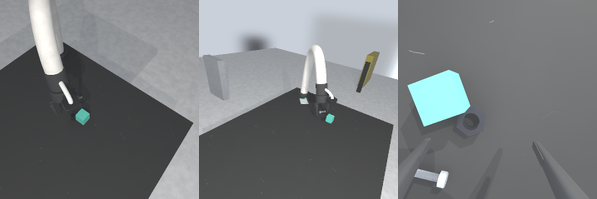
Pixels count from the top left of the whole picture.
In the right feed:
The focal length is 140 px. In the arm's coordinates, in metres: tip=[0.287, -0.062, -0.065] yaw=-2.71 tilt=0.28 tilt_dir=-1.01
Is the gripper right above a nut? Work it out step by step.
Nut: pixel (469, 128)
Going straight down, the gripper lands at: (483, 129)
Gap right in the picture ≈ -0.015 m
Gap up in the picture ≈ -0.001 m
Picture right, in the arm's axes = (cos(yaw), sin(yaw)) = (cos(-2.71), sin(-2.71)) = (-0.908, -0.418)
Picture up, in the arm's axes = (-sin(yaw), cos(yaw)) = (0.418, -0.908)
Move = gap right × picture right + gap up × picture up = -0.015 × (-0.908, -0.418) + (-0.001) × (0.418, -0.908) = (0.013, 0.007) m
Goal = tip + move = (0.287, -0.062) + (0.013, 0.007) = (0.300, -0.055) m
Distance to move = √(0.013² + 0.007²) = 0.015 m
Lined up (within 0.02 m)? 0.015 < 0.02, so yes
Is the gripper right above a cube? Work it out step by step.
Cube: pixel (439, 97)
Going straight down, the gripper lands at: (483, 129)
Gap right in the picture ≈ -0.034 m
Gap up in the picture ≈ 0.031 m
Picture right, in the arm's axes = (cos(yaw), sin(yaw)) = (cos(-2.71), sin(-2.71)) = (-0.908, -0.418)
Picture up, in the arm's axes = (-sin(yaw), cos(yaw)) = (0.418, -0.908)
Move = gap right × picture right + gap up × picture up = -0.034 × (-0.908, -0.418) + 0.031 × (0.418, -0.908) = (0.044, -0.014) m
Goal = tip + move = (0.287, -0.062) + (0.044, -0.014) = (0.331, -0.076) m
Distance to move = √(0.044² + (-0.014)²) = 0.046 m
Lined up (within 0.02 m)? 0.046 ≥ 0.02, so no
